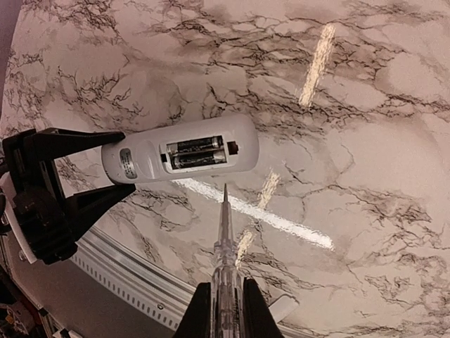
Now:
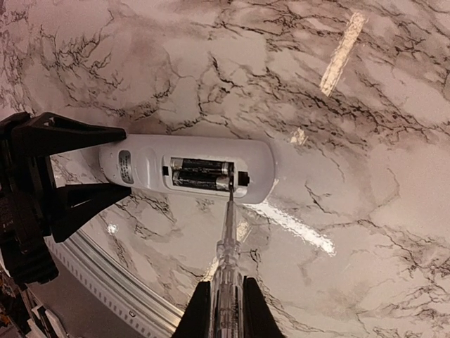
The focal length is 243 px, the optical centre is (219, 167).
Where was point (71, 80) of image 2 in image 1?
[95, 112]
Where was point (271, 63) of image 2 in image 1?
[251, 86]
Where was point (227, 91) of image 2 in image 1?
[223, 108]
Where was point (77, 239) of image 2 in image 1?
[103, 245]
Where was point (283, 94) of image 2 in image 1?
[261, 106]
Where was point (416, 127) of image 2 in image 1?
[357, 113]
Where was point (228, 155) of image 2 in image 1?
moved
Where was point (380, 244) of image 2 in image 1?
[349, 202]
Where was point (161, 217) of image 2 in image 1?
[182, 209]
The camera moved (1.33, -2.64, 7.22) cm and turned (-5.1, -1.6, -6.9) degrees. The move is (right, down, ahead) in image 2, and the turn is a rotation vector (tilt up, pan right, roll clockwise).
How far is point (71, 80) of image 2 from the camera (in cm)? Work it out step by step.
Same point in image 1: (95, 112)
Lens distortion: too large to triangulate
Depth by eye ≈ 22.4 cm
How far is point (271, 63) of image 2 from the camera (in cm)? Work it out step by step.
Same point in image 1: (251, 86)
Lens distortion: too large to triangulate
Depth by eye ≈ 15.0 cm
